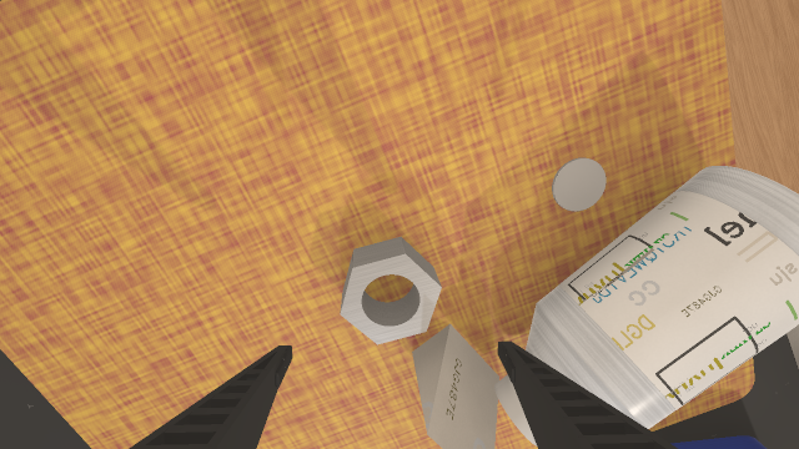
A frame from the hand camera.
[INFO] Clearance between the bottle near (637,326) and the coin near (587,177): 0.7in
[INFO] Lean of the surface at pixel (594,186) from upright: 90°
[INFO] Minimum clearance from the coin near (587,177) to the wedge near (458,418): 3.0in
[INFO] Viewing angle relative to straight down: 19°
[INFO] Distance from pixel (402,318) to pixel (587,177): 4.1in
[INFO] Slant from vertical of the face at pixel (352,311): 90°
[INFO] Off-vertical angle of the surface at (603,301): 19°
